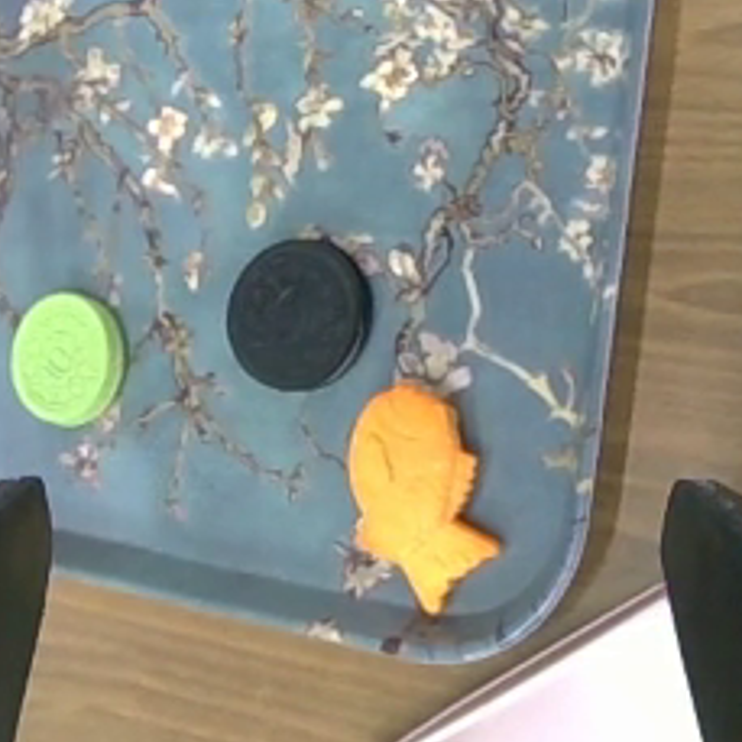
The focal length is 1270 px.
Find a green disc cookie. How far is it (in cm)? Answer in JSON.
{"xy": [66, 348], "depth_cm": 42.8}
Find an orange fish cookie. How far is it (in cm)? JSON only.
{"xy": [413, 464], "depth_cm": 35.4}
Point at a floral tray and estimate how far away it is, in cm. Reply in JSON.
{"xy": [160, 56], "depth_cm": 43.5}
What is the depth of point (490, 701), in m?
0.351
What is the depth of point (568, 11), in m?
0.367
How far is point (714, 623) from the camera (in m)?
0.127
